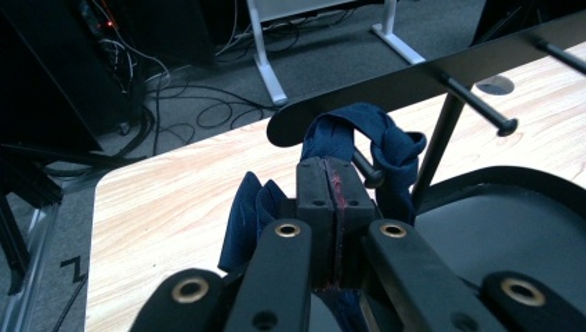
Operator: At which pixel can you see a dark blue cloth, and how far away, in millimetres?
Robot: (387, 148), 105 millimeters
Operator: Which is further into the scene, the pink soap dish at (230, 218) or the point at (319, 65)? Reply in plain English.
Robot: This image doesn't seem to have a pink soap dish in it.
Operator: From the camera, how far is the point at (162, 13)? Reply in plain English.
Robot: The estimated depth of the point at (162, 13) from the camera is 1395 millimeters.
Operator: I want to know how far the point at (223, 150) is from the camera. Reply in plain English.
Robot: Measured from the camera, the point at (223, 150) is 394 millimeters away.
